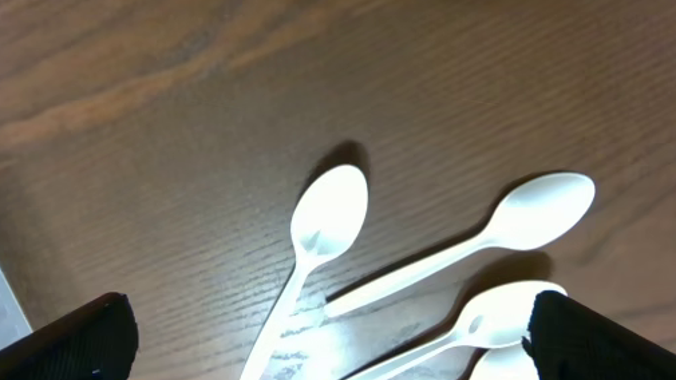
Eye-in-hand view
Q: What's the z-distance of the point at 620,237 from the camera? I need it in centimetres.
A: About 25.3 centimetres.
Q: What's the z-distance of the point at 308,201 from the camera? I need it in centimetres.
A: About 24.2 centimetres.
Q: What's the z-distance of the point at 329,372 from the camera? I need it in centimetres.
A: About 27.9 centimetres.
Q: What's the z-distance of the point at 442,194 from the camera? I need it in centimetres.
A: About 25.0 centimetres.
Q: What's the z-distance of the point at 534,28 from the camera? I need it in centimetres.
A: About 22.8 centimetres.
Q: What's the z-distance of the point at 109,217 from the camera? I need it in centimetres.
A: About 26.0 centimetres.
